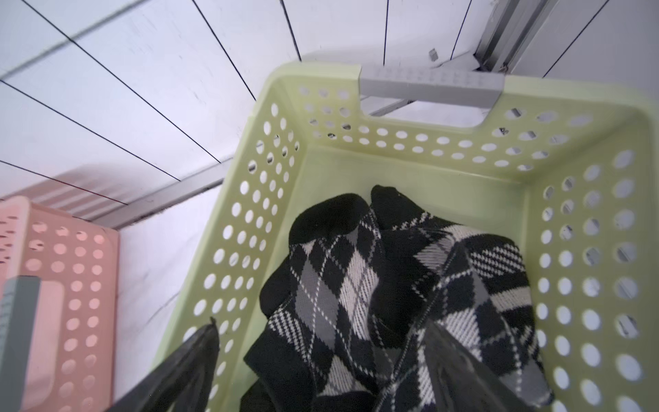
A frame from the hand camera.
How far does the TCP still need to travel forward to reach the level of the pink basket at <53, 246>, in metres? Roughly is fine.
approximately 0.09 metres
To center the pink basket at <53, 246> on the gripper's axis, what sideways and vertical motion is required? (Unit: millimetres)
225 millimetres to the left and 27 millimetres down
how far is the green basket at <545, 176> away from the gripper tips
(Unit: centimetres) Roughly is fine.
approximately 18 centimetres
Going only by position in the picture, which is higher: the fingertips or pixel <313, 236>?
pixel <313, 236>
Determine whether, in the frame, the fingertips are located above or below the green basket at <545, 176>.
below
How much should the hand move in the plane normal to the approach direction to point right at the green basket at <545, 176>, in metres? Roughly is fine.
0.15 metres to the right and 0.03 metres up
